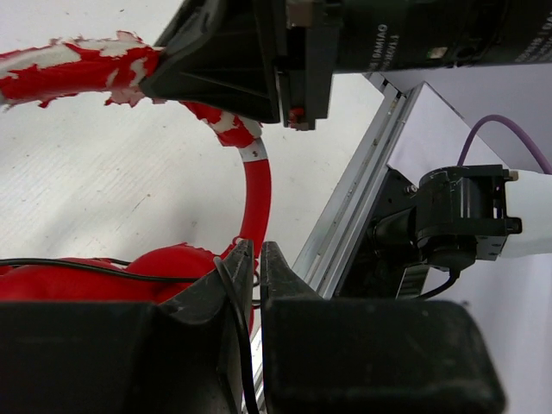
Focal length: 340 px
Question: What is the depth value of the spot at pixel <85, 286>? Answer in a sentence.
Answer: The spot at pixel <85, 286> appears at a camera distance of 0.152 metres.

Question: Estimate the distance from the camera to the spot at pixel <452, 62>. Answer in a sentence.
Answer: From the look of it, the spot at pixel <452, 62> is 0.135 metres from the camera.

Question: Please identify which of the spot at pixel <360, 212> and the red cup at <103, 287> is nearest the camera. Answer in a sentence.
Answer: Of the spot at pixel <360, 212> and the red cup at <103, 287>, the lower depth value goes to the red cup at <103, 287>.

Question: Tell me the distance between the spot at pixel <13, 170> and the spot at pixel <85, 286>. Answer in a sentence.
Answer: The spot at pixel <13, 170> and the spot at pixel <85, 286> are 0.180 metres apart.

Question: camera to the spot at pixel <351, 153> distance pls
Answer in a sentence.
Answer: Measured from the camera, the spot at pixel <351, 153> is 0.434 metres away.

